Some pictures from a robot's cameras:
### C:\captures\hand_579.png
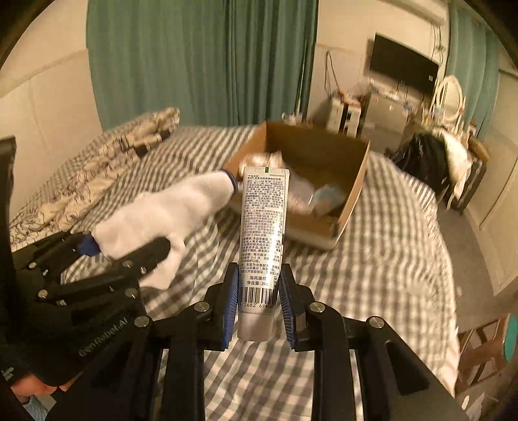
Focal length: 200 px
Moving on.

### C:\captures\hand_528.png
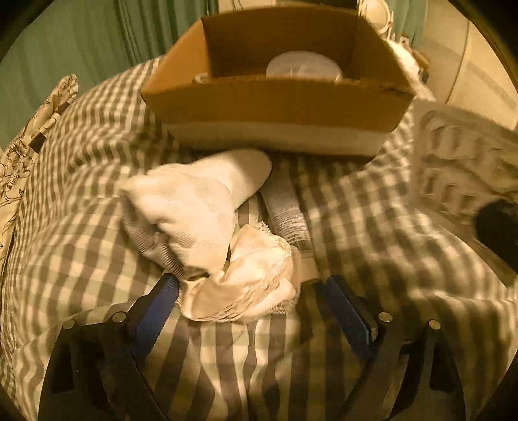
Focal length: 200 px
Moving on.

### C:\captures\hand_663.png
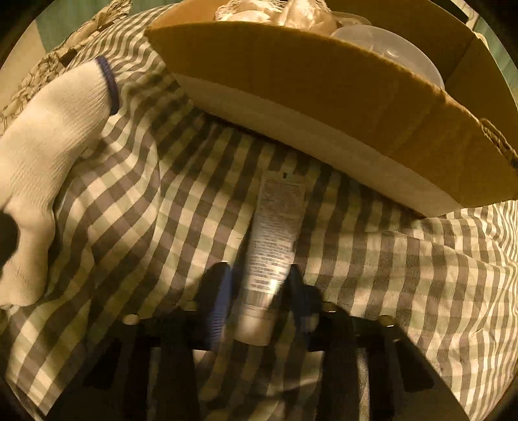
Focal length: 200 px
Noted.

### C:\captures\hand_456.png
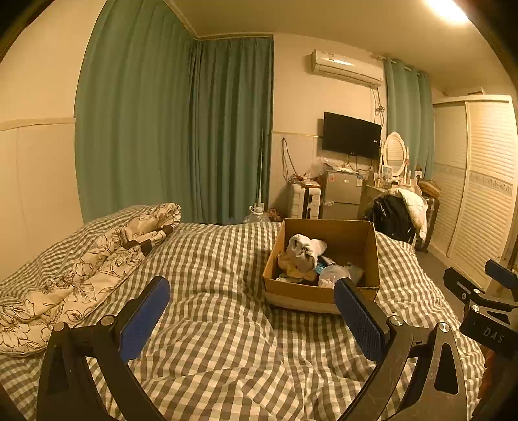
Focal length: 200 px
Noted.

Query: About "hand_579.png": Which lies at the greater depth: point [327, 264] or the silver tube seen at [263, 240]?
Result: Point [327, 264]
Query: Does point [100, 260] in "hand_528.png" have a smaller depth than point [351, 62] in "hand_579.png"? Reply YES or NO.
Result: YES
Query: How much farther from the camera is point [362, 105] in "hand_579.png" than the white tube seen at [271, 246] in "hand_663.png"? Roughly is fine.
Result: 1.26 metres
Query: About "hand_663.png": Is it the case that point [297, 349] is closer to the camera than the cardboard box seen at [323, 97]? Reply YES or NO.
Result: NO
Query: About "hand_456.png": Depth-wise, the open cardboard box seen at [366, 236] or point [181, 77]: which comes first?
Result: The open cardboard box seen at [366, 236]
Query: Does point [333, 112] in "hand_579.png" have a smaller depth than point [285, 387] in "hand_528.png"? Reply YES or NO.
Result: NO
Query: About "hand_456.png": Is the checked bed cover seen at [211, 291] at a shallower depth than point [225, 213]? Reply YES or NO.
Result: YES
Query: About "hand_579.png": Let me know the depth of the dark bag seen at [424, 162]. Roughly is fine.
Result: ~0.80 metres
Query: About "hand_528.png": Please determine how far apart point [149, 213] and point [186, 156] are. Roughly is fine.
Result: ~0.13 metres
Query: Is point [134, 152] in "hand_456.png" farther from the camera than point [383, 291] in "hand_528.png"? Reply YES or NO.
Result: YES
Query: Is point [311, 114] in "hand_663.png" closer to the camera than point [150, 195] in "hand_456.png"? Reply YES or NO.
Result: YES
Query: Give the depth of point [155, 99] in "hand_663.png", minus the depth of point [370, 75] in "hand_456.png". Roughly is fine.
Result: -1.37 metres
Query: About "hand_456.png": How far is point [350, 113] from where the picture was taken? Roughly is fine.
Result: ~1.81 metres
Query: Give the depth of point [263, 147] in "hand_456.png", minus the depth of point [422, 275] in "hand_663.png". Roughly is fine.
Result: 2.02 metres
